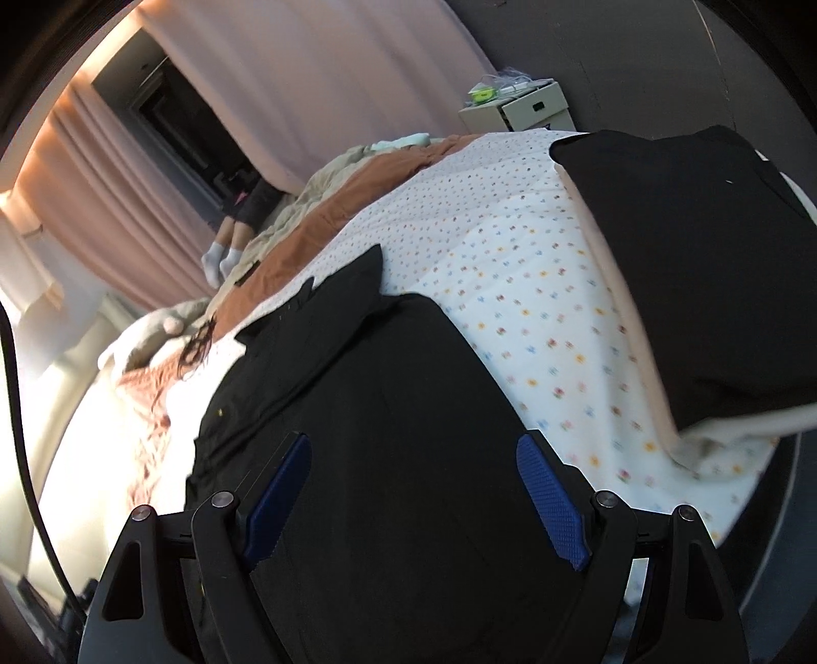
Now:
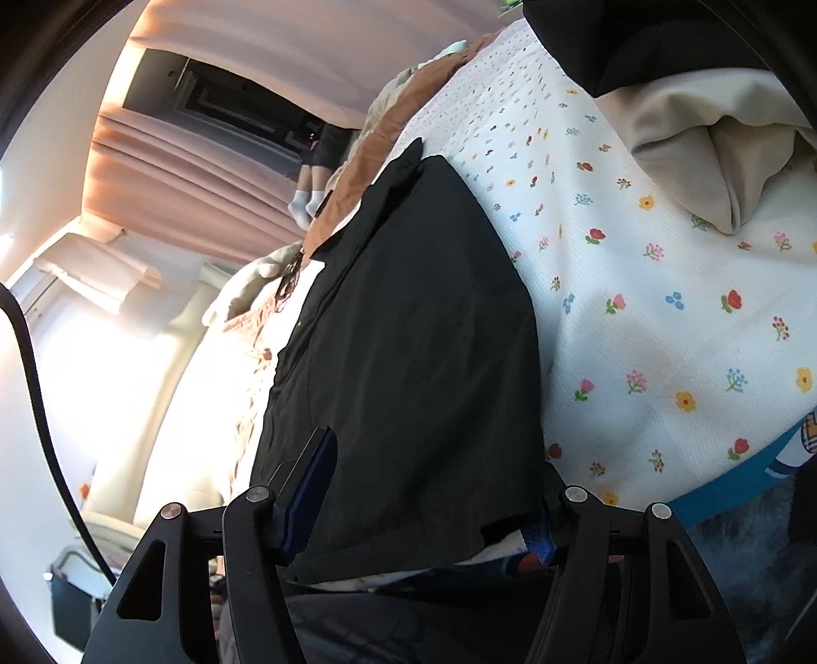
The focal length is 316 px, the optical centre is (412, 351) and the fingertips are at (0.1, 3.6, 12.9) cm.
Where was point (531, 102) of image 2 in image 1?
[548, 292]
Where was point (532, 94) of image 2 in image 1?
[546, 277]
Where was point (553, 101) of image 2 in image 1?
[579, 306]
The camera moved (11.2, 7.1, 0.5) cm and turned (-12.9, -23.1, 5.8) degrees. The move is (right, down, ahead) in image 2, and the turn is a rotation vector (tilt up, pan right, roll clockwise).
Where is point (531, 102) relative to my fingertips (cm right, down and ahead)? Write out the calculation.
Match in image 1: (548, 292)
Lens distortion: too large to triangulate
Estimated depth: about 16.1 cm
Right of the camera: about 8.5 cm
Down from the camera: about -17.8 cm
Offset = (right, down, depth) - fingertips = (8.5, -17.8, 16.1) - (0.1, 3.6, 12.9) = (8.4, -21.4, 3.2) cm
If I closed now, would that point be between the fingertips? no
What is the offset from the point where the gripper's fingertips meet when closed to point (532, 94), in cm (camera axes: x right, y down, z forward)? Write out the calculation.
Match in image 1: (546, 277)
Lens distortion: too large to triangulate
Estimated depth: about 16.0 cm
Right of the camera: about 8.7 cm
Down from the camera: about -18.8 cm
Offset = (right, down, depth) - fingertips = (8.7, -18.8, 16.0) - (0.1, 3.6, 12.9) = (8.6, -22.4, 3.1) cm
If I closed now, would that point be between the fingertips? no
